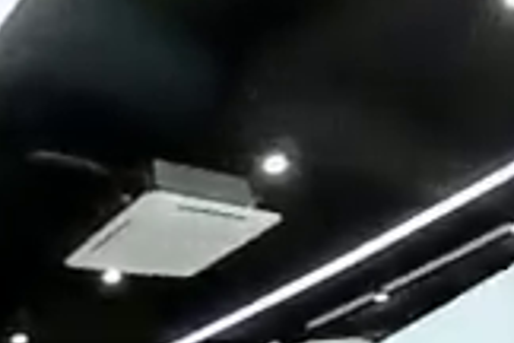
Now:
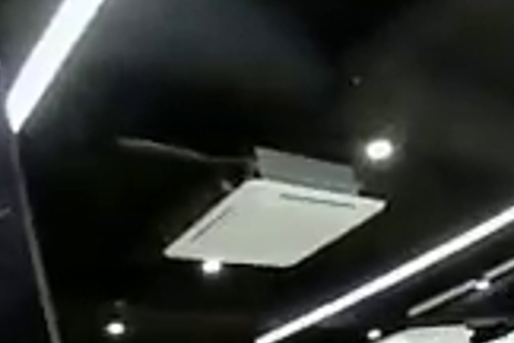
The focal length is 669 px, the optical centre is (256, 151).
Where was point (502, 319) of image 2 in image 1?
[395, 330]
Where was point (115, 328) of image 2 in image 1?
[19, 339]
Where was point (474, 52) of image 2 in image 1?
[370, 70]
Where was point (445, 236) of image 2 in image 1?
[340, 250]
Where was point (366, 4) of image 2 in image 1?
[265, 22]
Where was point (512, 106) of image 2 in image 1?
[408, 123]
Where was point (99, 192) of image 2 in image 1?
[2, 201]
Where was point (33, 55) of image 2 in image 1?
out of view
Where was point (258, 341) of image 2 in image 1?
out of view
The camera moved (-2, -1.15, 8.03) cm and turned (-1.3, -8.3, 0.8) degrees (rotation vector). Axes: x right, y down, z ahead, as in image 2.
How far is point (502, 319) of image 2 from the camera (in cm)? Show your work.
Match in image 1: (395, 330)
Lens distortion: too large to triangulate
Depth ~ 570.7 cm
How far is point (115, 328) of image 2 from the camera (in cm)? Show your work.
Match in image 1: (19, 339)
Lens distortion: too large to triangulate
Depth ~ 498.9 cm
